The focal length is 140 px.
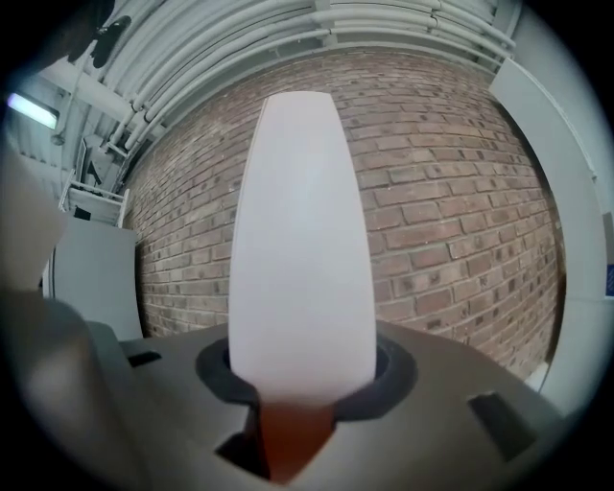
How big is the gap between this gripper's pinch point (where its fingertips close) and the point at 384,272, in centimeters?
30.0

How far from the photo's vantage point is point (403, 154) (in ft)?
1.145

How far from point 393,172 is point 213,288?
681 mm

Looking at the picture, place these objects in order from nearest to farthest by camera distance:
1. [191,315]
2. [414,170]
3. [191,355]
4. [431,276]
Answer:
[191,355] → [431,276] → [414,170] → [191,315]

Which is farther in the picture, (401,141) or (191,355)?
(401,141)

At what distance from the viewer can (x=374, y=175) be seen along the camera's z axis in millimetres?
364

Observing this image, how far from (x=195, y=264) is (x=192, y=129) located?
2.998 ft

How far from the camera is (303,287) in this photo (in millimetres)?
58

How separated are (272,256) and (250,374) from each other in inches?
2.12

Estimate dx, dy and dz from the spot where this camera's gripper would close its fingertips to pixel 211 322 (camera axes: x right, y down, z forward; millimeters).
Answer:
(-336, 232, 324)

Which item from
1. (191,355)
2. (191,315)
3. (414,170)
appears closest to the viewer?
(191,355)

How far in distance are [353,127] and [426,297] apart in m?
0.559

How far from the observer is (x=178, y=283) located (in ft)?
1.619

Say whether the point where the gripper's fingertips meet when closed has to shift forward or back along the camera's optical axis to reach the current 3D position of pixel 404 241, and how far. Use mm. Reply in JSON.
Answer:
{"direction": "forward", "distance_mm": 220}

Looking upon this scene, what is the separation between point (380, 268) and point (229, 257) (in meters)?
0.446

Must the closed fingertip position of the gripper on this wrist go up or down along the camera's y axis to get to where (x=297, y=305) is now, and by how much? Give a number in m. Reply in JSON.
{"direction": "up", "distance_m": 0.028}

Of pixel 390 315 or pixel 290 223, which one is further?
pixel 390 315

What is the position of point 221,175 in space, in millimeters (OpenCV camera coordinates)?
(-342, -276, 500)

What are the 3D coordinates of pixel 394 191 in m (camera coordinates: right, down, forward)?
(0.240, -0.143, 0.346)

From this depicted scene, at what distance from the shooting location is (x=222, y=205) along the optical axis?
476 mm

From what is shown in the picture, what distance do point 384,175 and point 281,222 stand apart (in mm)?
414

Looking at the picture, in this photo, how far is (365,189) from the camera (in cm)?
36.7

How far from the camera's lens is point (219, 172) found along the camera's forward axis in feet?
1.659

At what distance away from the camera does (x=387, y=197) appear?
13.75 inches

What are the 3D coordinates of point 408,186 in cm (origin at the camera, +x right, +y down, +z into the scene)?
(28.1, -15.9, 33.8)

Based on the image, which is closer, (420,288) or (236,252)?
(236,252)

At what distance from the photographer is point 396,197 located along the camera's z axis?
0.343 m
